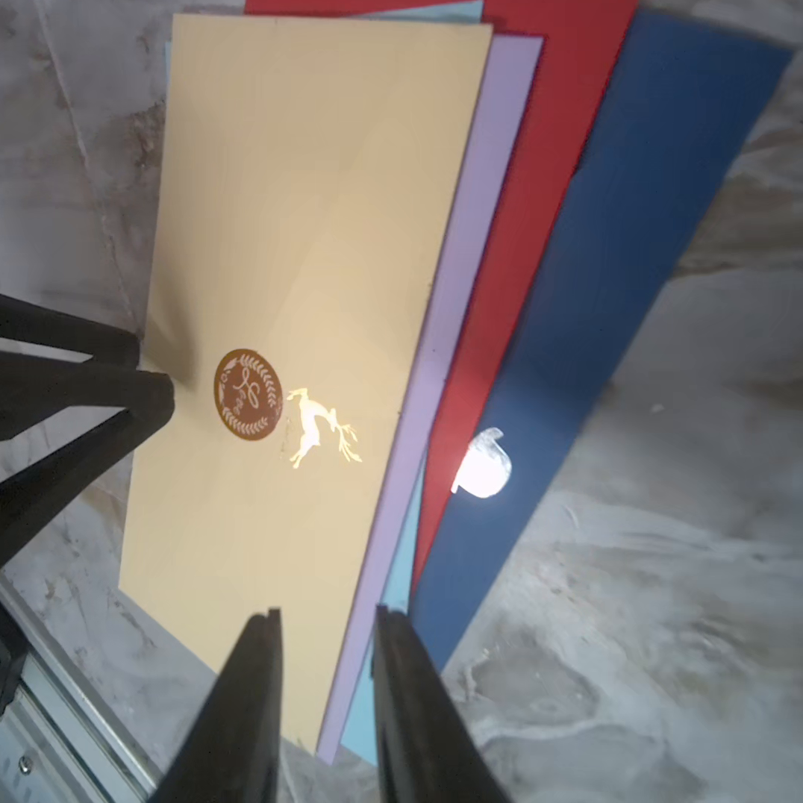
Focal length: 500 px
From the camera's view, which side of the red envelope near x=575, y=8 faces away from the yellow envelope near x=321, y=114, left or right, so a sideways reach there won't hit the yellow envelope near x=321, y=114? right
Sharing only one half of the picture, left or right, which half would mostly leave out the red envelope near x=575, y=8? left
